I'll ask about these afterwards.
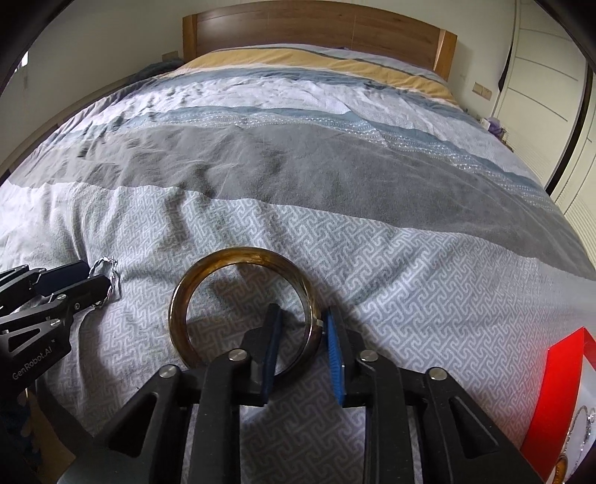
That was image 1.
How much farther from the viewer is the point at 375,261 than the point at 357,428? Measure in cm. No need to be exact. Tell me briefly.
5 cm, approximately.
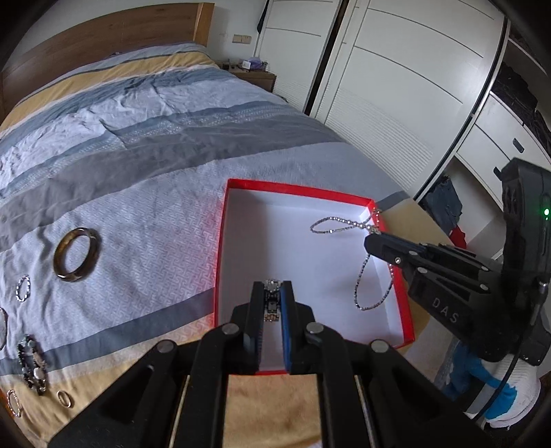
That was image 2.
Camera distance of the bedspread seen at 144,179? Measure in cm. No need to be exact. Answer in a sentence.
It's about 26 cm away.
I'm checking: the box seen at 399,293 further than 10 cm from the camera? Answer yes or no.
yes
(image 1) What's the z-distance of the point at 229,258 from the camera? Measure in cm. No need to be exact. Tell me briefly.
Around 11 cm.
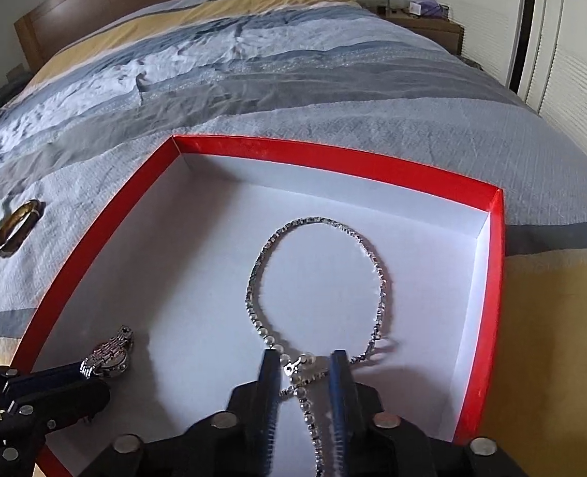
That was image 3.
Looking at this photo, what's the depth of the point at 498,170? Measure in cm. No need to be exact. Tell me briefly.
Maybe 20 cm.
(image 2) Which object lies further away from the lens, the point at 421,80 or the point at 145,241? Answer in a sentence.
The point at 421,80 is deeper.
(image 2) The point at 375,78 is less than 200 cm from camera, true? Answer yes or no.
yes
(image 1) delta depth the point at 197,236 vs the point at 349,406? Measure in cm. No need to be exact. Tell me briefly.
Just about 6 cm.
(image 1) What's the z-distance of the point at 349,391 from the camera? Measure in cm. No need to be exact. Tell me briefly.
Roughly 6 cm.
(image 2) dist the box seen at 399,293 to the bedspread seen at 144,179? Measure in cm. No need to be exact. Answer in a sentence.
I get 37 cm.
